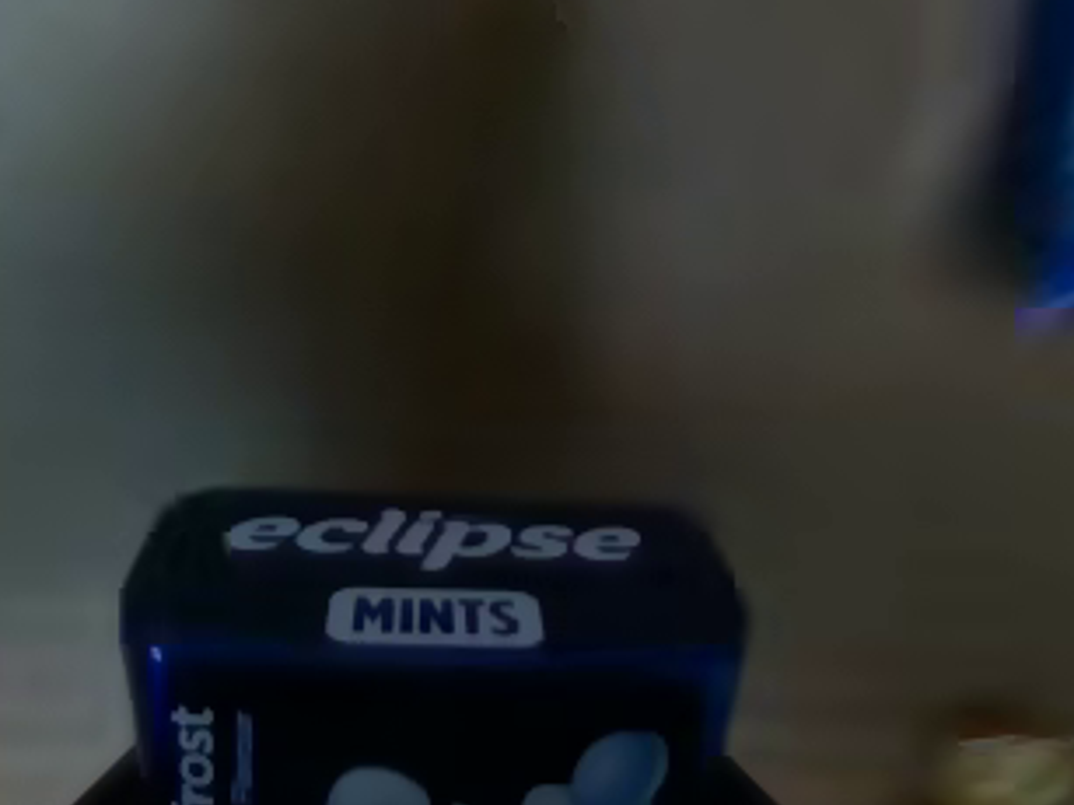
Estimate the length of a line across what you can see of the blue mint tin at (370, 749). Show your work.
True size ≈ 3.3 cm
Edges: (141, 749), (718, 749)
Size in the image = 718 - 141 = 577 px
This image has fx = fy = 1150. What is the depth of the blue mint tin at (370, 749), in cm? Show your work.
Depth = focal length * true size / size in the image = 1150 * 3.3 / 577 = 6.6 cm
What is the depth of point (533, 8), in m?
0.121
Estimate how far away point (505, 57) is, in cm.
12.3
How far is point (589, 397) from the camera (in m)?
0.135
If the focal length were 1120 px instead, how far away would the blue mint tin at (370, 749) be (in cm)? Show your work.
Depth = focal length * true size / size in the image = 1120 * 3.3 / 577 = 6.4 cm
